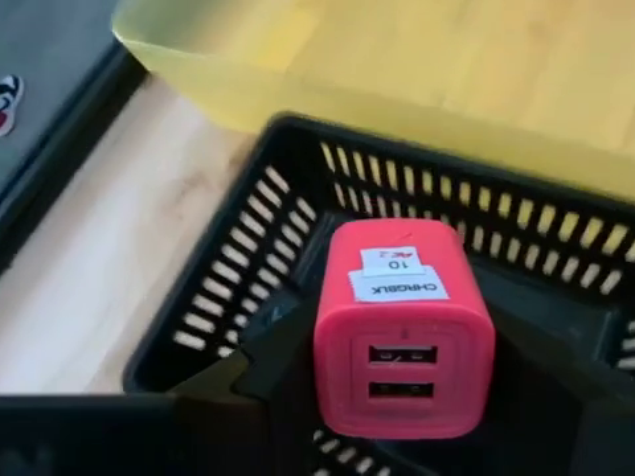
**Question:** Would a gripper entering from the left border of the photo reach the black slotted basket seen at (622, 275) sooner than one entering from the right border? Format: JSON
**Answer:** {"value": "no"}

**Question:** Suppose the black slotted basket seen at (622, 275) gets nudged to the left in the picture; would it end up more centred? Format: JSON
**Answer:** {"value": "yes"}

